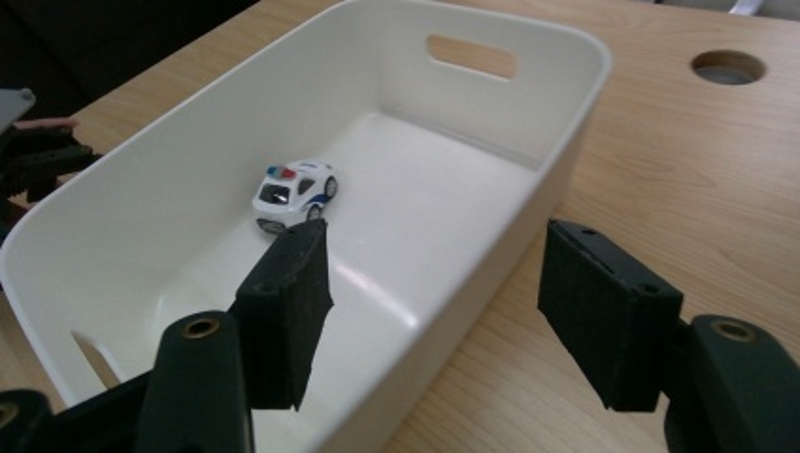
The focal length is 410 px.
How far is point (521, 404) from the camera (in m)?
0.199
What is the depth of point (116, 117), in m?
0.437
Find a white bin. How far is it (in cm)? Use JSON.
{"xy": [448, 140], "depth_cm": 32.1}
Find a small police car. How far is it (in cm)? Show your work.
Pixel: (299, 187)
Endpoints: (253, 205), (337, 184)
Apparent size = √((337 − 253)² + (205 − 184)²) = 87 px
Actual size ≈ 6.0 cm
Distance = focal length × actual size / apparent size = 410 × 6.0 / 87 = 28.3 cm
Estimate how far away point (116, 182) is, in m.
0.226
